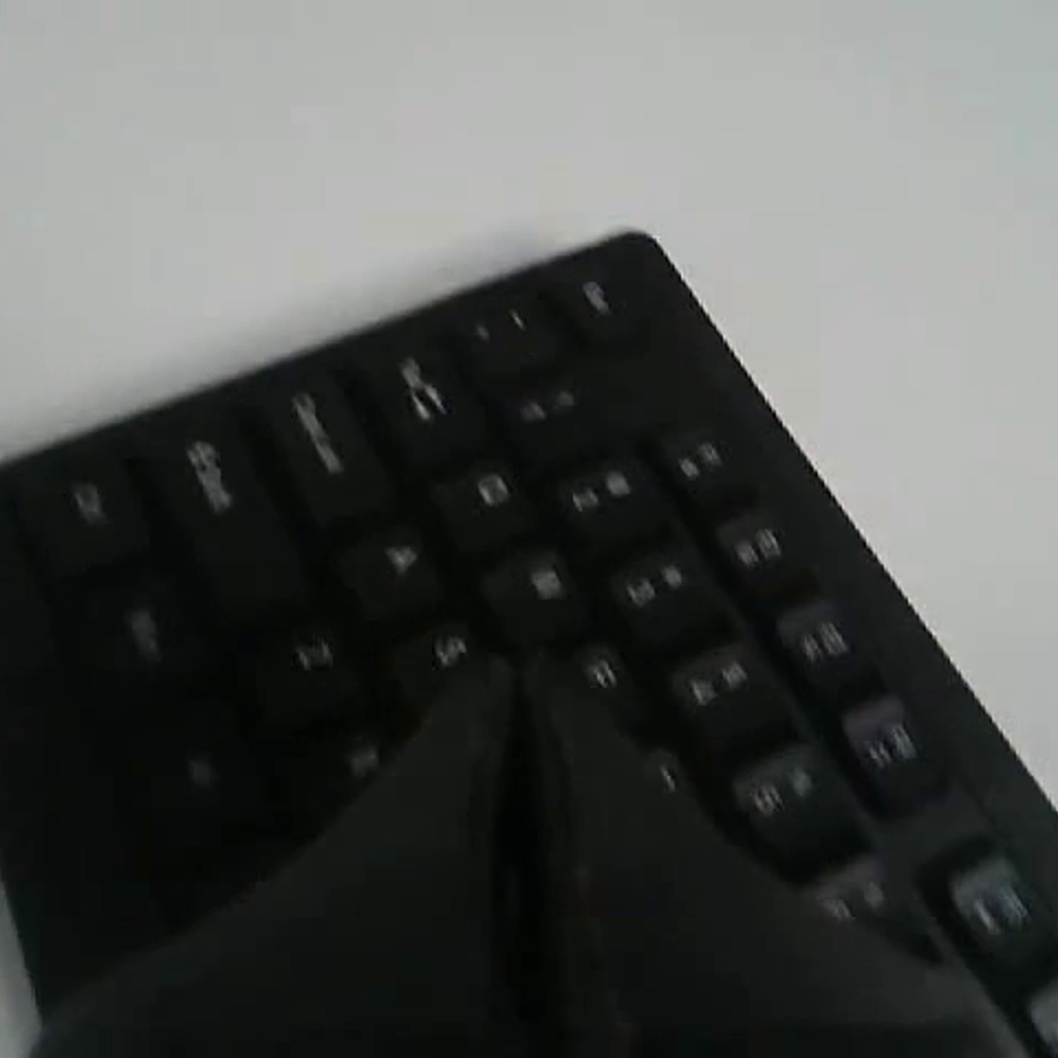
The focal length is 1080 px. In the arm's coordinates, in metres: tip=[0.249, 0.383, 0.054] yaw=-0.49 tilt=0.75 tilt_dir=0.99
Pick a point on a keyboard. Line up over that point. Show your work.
Keyboard: pixel (210, 600)
Spot straight below the gripper: (469, 836)
Gap right in the image ~ -0.042 m
Gap up in the image ~ 0.033 m
Image right, in the arm's axes = (cos(yaw), sin(yaw)) = (cos(-0.49), sin(-0.49)) = (0.882, -0.471)
Image up, in the arm's axes = (-sin(yaw), cos(yaw)) = (0.471, 0.882)
Move = gap right * image right + gap up * image up = -0.042 * (0.882, -0.471) + 0.033 * (0.471, 0.882) = (-0.022, 0.049) m
New position = tip + move = (0.249, 0.383) + (-0.022, 0.049) = (0.227, 0.432) m
Distance to move = sqrt((-0.022)**2 + 0.049**2) = 0.054 m
Already lined up (within 0.02 m)? 0.054 >= 0.02, so no
